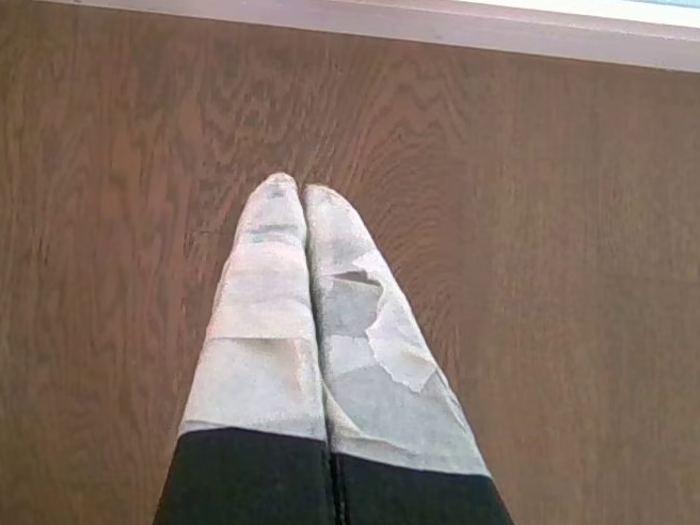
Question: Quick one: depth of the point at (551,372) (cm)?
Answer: roughly 65.9 cm

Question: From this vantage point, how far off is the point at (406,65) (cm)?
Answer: roughly 67.7 cm

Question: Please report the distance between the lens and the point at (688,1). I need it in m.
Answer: roughly 0.628 m

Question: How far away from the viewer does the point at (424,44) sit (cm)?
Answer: roughly 68.2 cm

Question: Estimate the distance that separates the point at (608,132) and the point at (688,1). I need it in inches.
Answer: roughly 5.1 in

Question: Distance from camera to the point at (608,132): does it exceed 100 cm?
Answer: no

